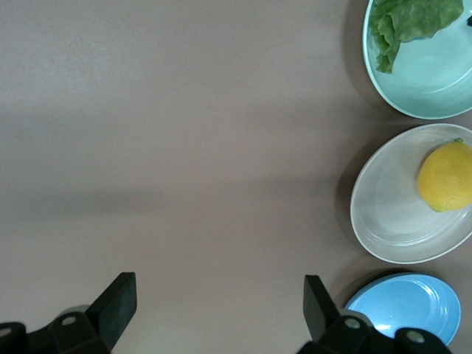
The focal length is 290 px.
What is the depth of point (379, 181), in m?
0.38
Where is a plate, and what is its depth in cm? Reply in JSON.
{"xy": [395, 225], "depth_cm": 40.5}
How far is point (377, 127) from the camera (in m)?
0.36
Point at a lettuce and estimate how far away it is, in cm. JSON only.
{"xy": [397, 21], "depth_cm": 30.7}
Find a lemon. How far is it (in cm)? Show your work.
Pixel: (445, 177)
Edges: (444, 144), (444, 211)
Span in the image = 211 - 144 = 67 px
True span ≈ 8.0 cm
Depth = focal length × true span / span in the image = 290 × 8.0 / 67 = 34.6 cm
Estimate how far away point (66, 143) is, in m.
0.34
